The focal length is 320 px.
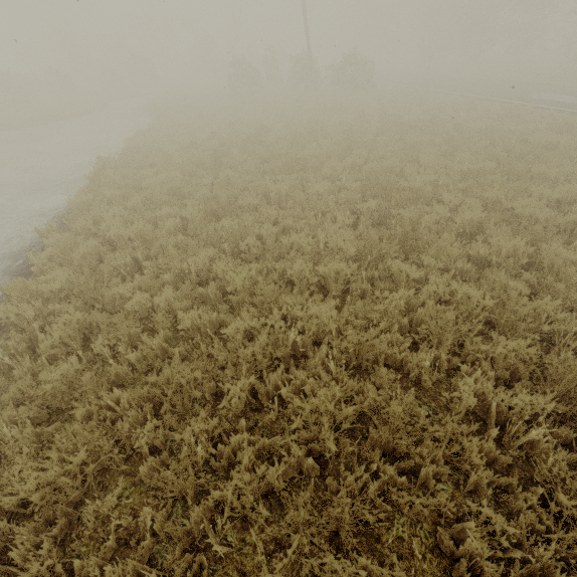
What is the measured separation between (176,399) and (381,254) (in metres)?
4.10

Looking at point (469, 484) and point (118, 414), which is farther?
point (118, 414)

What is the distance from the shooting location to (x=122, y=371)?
4179 mm

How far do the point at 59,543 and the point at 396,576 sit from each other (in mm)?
2883

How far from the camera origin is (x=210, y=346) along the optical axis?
4.47 metres

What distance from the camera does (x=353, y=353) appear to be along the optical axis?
406 cm

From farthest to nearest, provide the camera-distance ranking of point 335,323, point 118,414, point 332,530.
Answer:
1. point 335,323
2. point 118,414
3. point 332,530

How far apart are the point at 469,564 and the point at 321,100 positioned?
2301cm

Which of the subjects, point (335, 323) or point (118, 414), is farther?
point (335, 323)

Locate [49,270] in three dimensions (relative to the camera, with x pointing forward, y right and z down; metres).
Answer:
(5.80, -4.45, -0.32)

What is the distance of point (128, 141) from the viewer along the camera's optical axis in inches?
516

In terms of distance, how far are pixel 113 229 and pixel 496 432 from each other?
7321mm

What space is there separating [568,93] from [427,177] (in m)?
17.0

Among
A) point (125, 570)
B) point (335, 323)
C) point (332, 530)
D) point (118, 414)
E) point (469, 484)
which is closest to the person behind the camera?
point (125, 570)

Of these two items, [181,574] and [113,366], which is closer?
[181,574]

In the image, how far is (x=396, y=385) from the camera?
3.79m

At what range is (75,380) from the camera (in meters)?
3.88

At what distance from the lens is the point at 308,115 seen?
17.7 metres

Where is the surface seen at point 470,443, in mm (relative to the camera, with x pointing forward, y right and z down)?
(3243, 1791, 1532)

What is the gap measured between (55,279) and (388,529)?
20.6ft

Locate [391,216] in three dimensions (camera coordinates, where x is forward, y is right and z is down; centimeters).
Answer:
(720, 226, -158)
